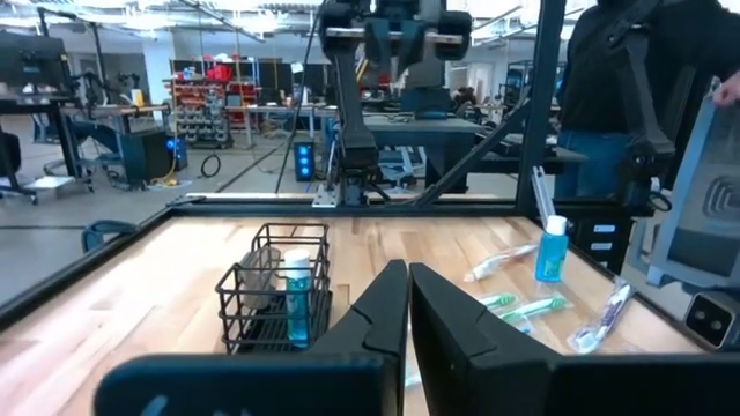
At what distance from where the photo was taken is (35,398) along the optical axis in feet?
1.091

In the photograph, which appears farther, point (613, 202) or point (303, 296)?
point (613, 202)

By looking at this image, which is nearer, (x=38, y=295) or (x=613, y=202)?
(x=38, y=295)

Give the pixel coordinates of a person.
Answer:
(630, 80)

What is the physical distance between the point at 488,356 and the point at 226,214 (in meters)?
0.799

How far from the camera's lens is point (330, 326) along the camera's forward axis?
43.3 centimetres

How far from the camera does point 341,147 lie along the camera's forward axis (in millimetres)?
715

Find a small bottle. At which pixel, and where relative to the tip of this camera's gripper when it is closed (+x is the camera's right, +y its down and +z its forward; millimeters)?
[550,250], offset (238, 35, 410)

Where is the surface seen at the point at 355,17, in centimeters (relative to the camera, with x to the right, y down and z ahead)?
(-2.2, -23.7, 45.6)

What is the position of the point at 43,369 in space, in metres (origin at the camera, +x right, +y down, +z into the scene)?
(-0.323, 0.155, 0.363)

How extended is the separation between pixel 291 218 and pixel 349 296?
0.330 m

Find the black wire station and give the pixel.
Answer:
[278, 288]

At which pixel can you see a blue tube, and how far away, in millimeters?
(298,297), 359 millimeters

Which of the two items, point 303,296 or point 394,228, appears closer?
point 303,296

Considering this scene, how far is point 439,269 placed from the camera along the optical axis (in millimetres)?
574

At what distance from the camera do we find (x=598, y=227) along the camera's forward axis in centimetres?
83.2

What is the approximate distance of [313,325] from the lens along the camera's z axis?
0.377 m

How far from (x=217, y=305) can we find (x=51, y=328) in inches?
6.91

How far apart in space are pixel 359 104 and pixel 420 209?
256mm

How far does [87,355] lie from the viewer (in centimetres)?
38.1

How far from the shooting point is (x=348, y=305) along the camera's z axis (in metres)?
0.473
